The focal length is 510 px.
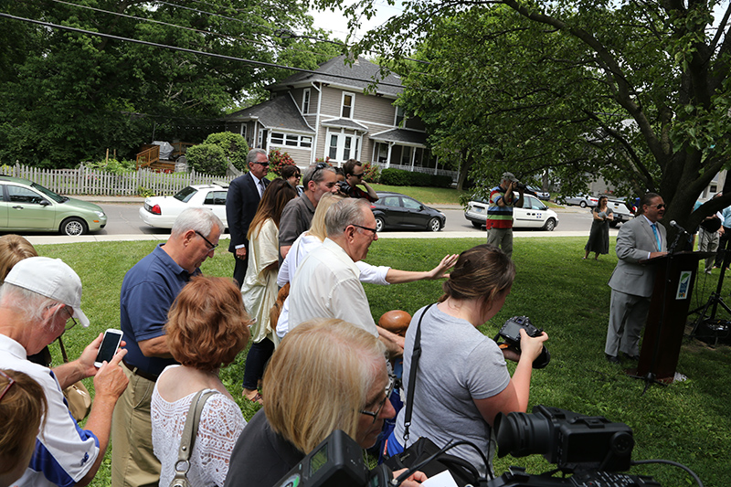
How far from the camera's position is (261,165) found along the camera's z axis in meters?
6.46

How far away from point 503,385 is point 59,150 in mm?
32467

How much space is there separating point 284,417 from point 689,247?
316 inches

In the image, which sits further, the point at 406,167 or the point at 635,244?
the point at 406,167

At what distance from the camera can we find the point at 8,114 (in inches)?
1112

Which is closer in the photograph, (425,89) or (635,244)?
(635,244)

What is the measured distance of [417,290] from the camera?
9227 millimetres

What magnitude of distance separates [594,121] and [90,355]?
870cm

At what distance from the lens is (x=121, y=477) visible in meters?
2.70

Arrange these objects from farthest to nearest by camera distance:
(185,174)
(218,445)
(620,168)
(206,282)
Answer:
(185,174) > (620,168) > (206,282) > (218,445)

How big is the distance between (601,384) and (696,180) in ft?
11.4

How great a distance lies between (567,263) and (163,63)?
28.1 metres

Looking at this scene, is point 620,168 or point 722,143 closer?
point 722,143

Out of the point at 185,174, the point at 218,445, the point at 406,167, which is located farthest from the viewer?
the point at 406,167

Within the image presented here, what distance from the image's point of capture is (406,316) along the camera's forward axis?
13.9 ft

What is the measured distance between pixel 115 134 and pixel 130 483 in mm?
32578

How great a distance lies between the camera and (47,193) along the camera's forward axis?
43.8 ft

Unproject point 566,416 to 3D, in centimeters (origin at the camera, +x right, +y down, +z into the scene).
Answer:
(66, 57, 168)

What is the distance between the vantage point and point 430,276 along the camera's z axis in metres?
3.88

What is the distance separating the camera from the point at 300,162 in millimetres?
37312

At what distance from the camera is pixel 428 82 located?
10.7 meters

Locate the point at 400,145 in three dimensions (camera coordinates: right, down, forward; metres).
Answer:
(2.88, -8.00, 41.69)

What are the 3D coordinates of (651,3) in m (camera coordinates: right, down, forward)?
(4.71, -3.96, 8.40)
